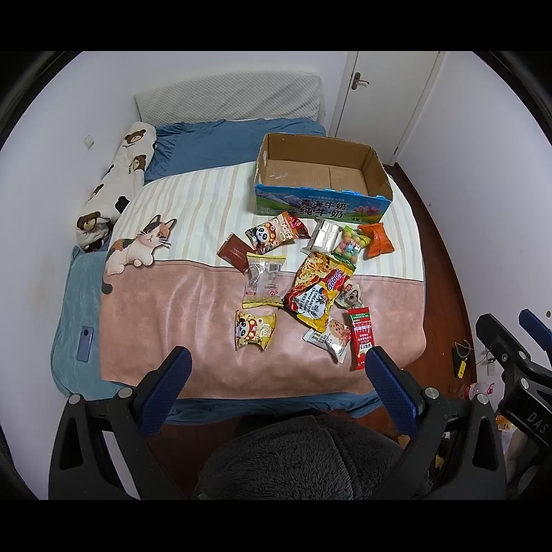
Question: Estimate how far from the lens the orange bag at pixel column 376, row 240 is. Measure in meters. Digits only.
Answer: 0.399

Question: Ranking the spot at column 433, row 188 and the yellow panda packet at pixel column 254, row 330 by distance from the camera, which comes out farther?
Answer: spot at column 433, row 188

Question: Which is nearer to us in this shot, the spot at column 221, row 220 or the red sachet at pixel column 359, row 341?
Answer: red sachet at pixel column 359, row 341

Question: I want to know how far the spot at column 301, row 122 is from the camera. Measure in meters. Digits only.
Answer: 1.355

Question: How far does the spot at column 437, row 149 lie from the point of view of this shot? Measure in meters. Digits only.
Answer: 1.214

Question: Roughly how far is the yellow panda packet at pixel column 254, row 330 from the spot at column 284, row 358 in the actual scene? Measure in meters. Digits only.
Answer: 0.065

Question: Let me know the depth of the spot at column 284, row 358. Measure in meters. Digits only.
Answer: 0.327

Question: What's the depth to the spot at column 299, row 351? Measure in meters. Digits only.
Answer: 0.329

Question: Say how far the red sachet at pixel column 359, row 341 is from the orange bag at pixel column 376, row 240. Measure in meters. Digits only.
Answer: 0.210

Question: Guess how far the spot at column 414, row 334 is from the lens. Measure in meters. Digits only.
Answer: 0.362

